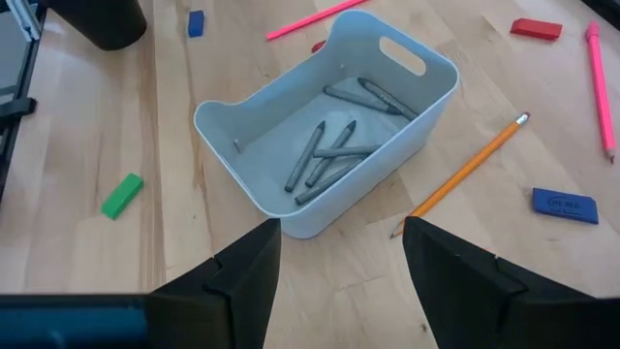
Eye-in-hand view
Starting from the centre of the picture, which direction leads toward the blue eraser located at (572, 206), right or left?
Right.
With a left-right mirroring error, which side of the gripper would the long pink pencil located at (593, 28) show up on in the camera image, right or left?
Left.
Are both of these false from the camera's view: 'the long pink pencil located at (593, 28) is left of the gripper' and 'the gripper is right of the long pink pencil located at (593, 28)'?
Yes.
